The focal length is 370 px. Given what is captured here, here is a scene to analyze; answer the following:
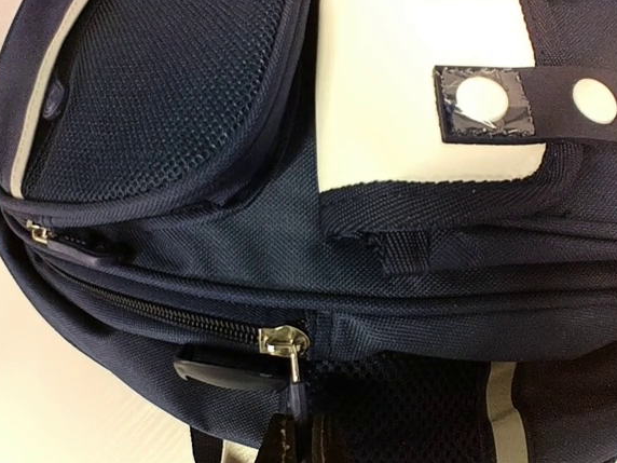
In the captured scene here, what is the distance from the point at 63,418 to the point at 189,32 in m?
0.271

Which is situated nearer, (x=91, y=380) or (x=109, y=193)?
(x=109, y=193)

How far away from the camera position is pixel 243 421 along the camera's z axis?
0.106 m

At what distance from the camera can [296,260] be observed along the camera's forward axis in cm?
8.4

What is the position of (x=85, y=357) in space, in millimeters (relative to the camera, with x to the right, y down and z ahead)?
(-159, 89, 222)

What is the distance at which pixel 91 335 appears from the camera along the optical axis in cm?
11.5

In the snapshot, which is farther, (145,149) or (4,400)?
(4,400)

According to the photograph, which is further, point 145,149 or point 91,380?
point 91,380

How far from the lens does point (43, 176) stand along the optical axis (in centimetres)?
9.6

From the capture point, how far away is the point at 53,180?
0.094 meters

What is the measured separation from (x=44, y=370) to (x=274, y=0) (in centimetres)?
29.5

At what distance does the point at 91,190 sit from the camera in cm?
8.9

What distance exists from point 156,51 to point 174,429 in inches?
7.96

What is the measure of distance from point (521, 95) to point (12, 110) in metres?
0.152

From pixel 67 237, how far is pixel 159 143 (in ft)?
0.156

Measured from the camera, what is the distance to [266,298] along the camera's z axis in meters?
0.086

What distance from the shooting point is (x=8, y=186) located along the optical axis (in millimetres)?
100

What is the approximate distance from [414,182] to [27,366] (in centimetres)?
31.8

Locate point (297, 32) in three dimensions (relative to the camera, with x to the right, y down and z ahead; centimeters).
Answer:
(-0.3, -4.6, 7.8)

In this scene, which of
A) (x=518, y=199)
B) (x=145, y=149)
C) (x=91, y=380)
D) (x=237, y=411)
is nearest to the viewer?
(x=518, y=199)

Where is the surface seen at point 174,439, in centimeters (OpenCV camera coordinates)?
(-8.2, 12.5, 19.0)

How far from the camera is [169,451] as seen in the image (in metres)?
0.188

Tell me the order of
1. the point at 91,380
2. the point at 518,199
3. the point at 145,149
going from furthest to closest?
the point at 91,380 → the point at 145,149 → the point at 518,199
